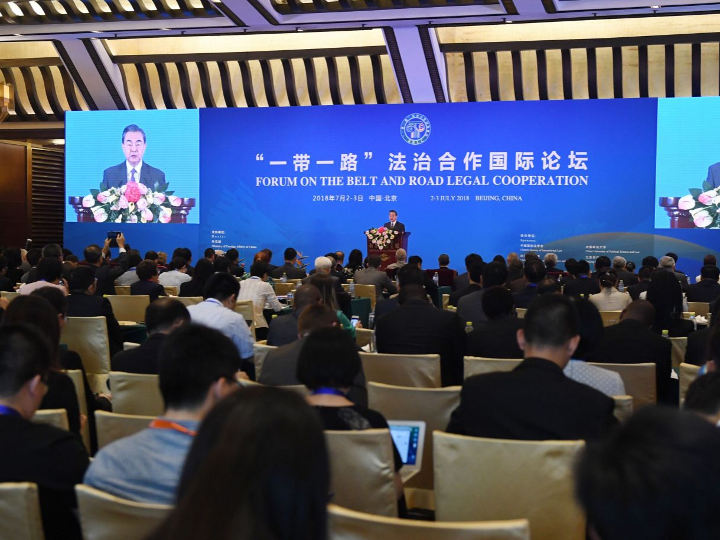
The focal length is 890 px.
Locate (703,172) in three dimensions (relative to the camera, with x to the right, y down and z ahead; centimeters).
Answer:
(505, -143, 1280)

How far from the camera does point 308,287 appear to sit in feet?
17.4

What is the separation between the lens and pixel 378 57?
14582 mm

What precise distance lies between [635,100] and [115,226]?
916cm

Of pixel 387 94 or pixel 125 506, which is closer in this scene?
pixel 125 506

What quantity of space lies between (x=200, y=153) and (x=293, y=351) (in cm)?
1188

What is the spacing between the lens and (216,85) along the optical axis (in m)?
15.8

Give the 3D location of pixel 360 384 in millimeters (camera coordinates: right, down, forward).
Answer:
(4, 513, 3986)

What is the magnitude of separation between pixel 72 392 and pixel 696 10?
11.1m

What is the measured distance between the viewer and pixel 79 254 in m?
16.6

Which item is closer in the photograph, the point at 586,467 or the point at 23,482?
the point at 586,467

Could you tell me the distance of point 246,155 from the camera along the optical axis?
50.2 ft

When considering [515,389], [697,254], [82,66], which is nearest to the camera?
[515,389]

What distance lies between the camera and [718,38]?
12.8m

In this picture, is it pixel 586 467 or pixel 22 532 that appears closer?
pixel 586 467

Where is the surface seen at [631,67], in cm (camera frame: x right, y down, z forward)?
(430, -322, 1388)

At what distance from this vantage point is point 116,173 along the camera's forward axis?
52.6 ft

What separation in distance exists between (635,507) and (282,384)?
118 inches

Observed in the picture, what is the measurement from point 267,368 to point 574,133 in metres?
10.4

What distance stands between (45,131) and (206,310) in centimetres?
1284

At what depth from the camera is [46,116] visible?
16498 mm

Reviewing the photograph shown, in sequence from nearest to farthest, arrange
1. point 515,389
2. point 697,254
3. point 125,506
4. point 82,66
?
point 125,506 < point 515,389 < point 697,254 < point 82,66

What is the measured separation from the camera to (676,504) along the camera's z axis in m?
1.09
